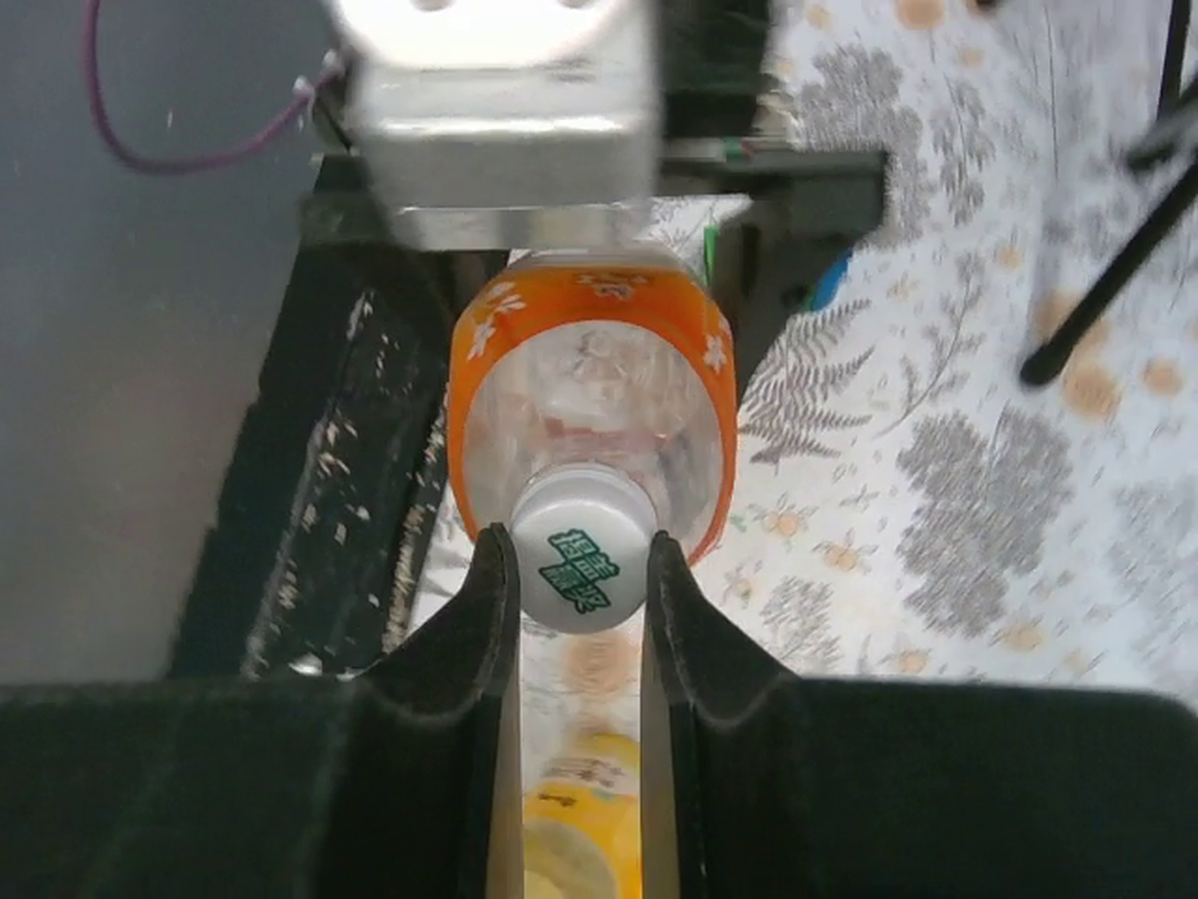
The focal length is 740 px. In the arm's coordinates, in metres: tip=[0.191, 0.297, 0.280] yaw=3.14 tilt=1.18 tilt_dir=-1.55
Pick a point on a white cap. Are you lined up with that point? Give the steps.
White cap: at (584, 519)
Where the gripper would land if lowered straight down: (592, 552)
Offset right in the picture ≈ -0.001 m
Offset up in the picture ≈ 0.003 m
Picture right, in the arm's axes = (cos(yaw), sin(yaw)) = (cos(3.14), sin(3.14)) = (-1.000, 0.002)
Picture up, in the arm's axes = (-sin(yaw), cos(yaw)) = (-0.002, -1.000)
Move = offset right * picture right + offset up * picture up = -0.001 * (-1.000, 0.002) + 0.003 * (-0.002, -1.000) = (0.001, -0.003) m
Goal = tip + move = (0.191, 0.297) + (0.001, -0.003) = (0.192, 0.294) m
Distance to move = sqrt(0.001^2 + (-0.003)^2) = 0.003 m
Lined up (within 0.02 m)? 0.003 < 0.02, so yes
